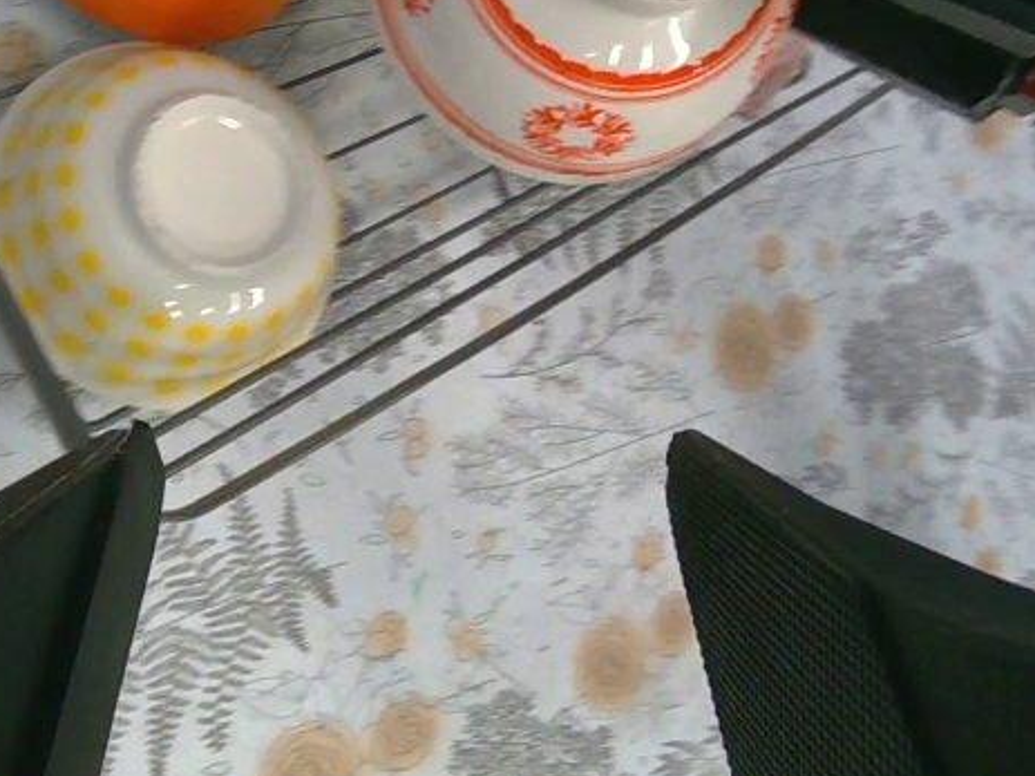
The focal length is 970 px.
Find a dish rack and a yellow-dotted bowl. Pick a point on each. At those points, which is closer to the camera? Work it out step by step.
Dish rack: pixel (412, 285), depth ≈ 39.4 cm
Yellow-dotted bowl: pixel (155, 202), depth ≈ 26.6 cm
Compare the depths: 26.6 < 39.4
Closer: yellow-dotted bowl
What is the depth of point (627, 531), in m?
0.44
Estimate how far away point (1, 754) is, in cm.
9.3
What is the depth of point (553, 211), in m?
0.43
